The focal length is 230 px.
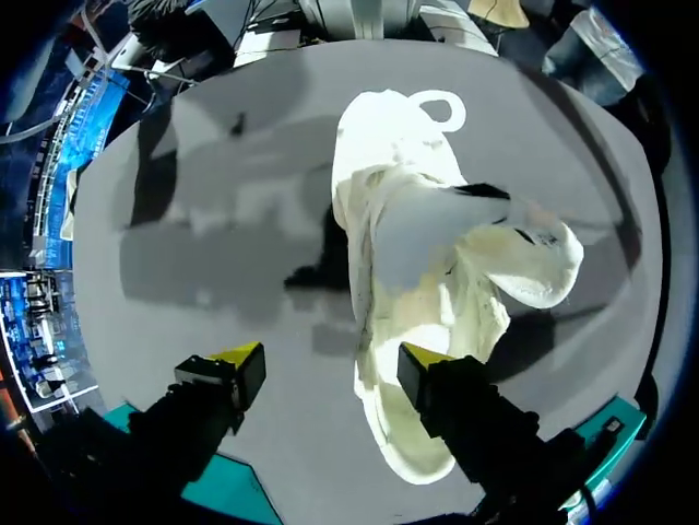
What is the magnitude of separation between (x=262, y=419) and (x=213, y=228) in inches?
9.29

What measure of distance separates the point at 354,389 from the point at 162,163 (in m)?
0.388

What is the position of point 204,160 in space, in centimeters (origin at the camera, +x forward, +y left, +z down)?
(22.6, 16.7, -12.4)

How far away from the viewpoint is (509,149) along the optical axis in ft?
0.600

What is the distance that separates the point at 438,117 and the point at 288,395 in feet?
1.111

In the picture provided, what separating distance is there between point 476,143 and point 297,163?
0.188m

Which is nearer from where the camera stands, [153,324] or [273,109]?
[273,109]

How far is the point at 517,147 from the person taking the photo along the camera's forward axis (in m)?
0.181

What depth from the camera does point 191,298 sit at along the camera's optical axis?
23.2 cm

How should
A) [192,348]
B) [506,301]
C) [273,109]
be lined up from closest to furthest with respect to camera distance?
[506,301], [273,109], [192,348]

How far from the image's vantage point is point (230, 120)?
8.71 inches

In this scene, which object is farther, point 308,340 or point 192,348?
point 192,348

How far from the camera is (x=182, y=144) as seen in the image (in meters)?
0.232

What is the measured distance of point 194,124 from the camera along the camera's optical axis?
0.229 m

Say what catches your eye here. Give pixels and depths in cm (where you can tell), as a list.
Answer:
- white sneaker [427,242]
- table [218,219]: 22.4 cm

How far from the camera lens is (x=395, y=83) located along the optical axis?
0.197 m

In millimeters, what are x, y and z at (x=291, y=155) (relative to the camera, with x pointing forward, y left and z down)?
(212, 51, -107)

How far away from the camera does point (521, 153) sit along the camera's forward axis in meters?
0.181
